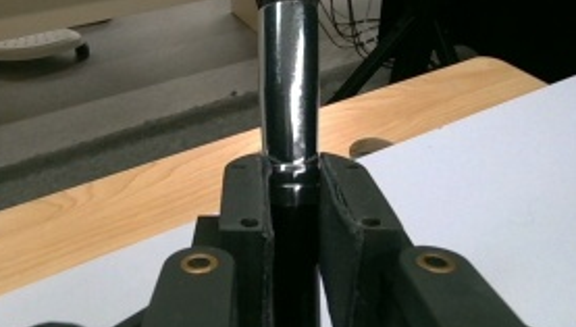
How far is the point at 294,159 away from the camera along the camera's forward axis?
0.088m

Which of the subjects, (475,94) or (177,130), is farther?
(177,130)

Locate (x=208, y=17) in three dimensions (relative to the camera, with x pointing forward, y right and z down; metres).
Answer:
(1.995, -0.356, -0.651)

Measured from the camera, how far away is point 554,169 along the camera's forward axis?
37.7cm

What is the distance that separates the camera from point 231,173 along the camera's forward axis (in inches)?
3.50

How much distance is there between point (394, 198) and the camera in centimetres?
34.1

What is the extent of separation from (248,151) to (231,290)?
0.342 meters

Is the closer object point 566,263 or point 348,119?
point 566,263

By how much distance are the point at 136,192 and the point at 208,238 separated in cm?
29.1

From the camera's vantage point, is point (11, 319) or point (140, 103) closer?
point (11, 319)

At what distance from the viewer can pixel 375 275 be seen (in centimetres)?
7.6

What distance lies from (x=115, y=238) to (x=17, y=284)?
70mm

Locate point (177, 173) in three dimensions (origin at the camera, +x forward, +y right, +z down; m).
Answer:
(0.374, -0.093, 0.009)

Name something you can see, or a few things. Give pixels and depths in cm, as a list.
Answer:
- silver ferrule (290, 73): 8.8 cm

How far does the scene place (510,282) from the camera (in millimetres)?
293

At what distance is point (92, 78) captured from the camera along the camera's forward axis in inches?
61.76

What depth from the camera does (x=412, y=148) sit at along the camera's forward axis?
38.8cm

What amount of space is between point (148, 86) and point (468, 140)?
1.342 m
